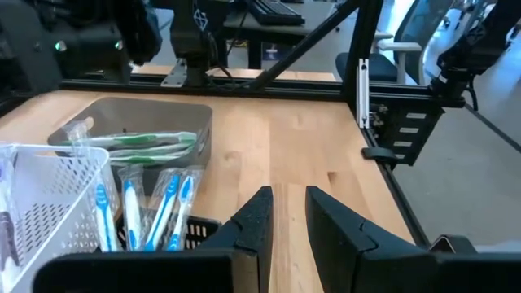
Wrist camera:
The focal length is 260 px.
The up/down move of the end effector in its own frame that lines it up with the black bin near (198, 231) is 12.9 centimeters down.
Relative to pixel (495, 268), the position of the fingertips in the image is higher.
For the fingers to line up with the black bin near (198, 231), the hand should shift 8.2 centimeters left.
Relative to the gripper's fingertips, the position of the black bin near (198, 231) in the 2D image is lower.
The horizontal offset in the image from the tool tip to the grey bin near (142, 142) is 19.7 centimeters left.
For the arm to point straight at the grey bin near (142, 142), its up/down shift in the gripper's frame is 7.3 centimeters down.
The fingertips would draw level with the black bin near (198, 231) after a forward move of 14.4 centimeters.
